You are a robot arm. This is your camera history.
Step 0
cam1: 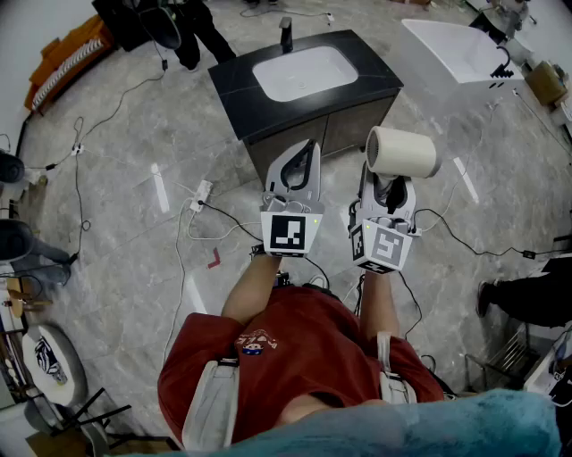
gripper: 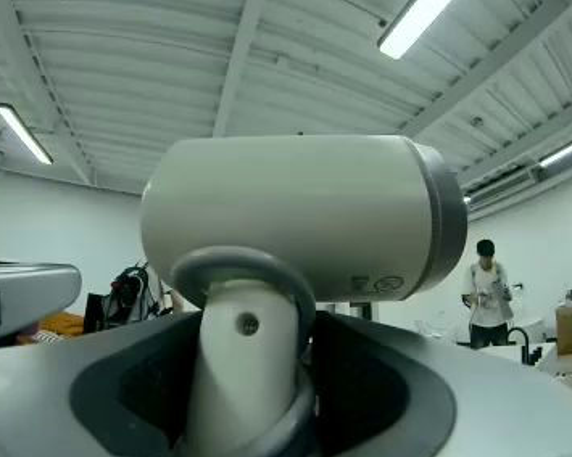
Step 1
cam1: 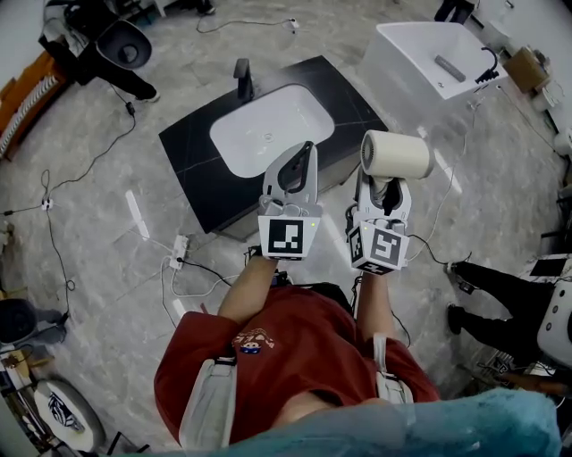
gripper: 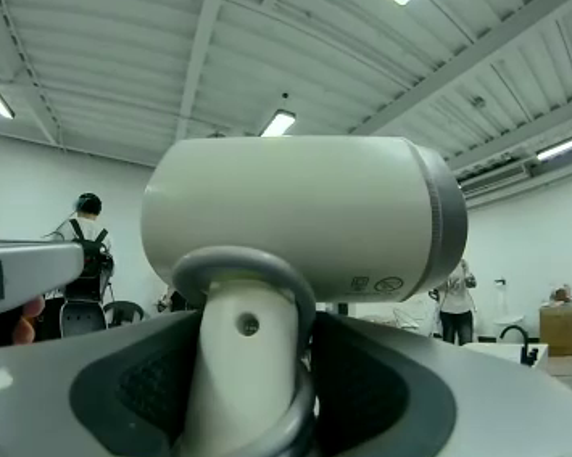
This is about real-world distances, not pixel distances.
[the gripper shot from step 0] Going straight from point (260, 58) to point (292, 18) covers 0.44m.
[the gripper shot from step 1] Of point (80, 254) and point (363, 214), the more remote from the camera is point (80, 254).
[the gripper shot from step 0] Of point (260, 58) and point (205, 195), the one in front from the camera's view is point (205, 195).
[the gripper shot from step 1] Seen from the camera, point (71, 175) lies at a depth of 3.05m.
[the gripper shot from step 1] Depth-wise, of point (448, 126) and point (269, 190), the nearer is point (269, 190).
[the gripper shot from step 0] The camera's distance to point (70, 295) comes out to 0.14m.
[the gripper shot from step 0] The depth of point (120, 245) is 3.66m.
